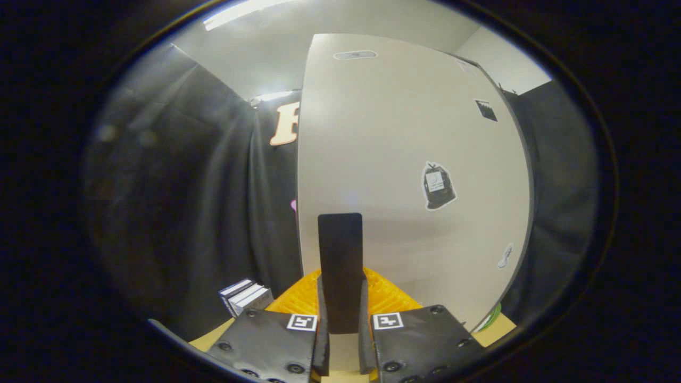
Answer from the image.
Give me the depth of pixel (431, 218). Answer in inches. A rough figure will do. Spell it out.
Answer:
Six inches.
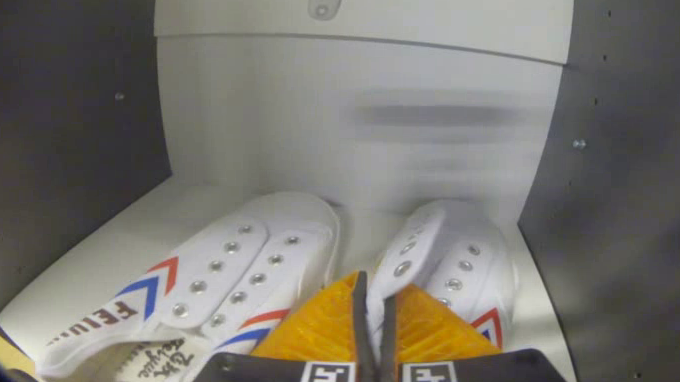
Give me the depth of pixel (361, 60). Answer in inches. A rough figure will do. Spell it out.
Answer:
Eight inches.
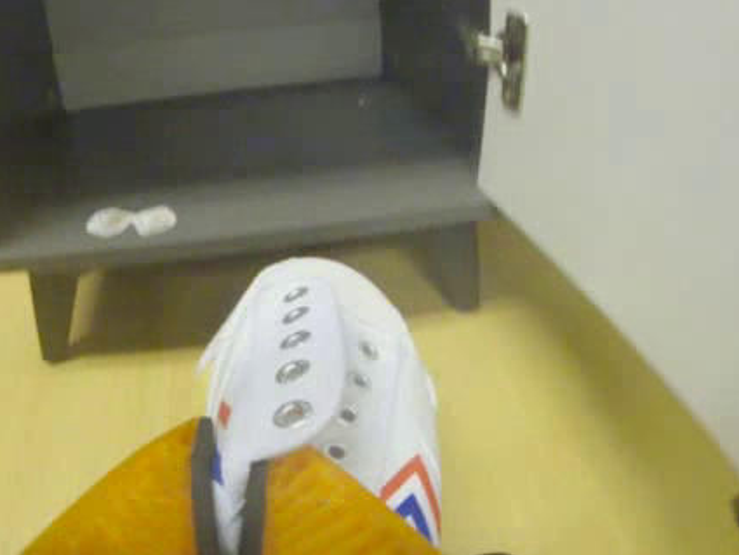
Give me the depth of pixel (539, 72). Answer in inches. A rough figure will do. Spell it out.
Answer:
Eleven inches.
